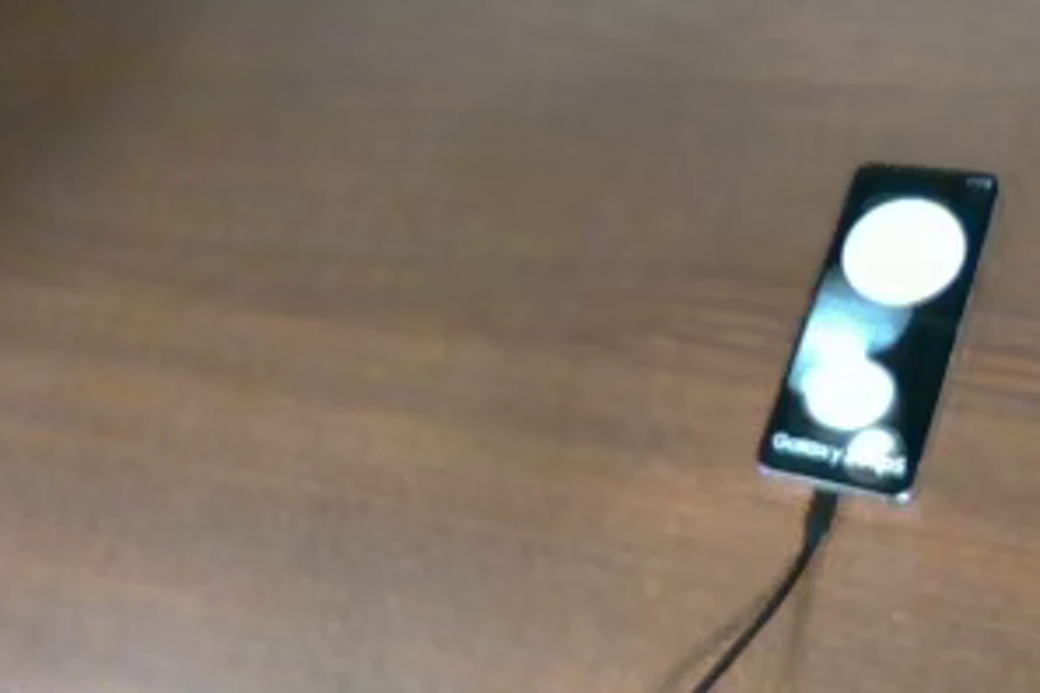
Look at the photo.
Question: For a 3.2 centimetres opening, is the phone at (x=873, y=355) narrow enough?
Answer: no

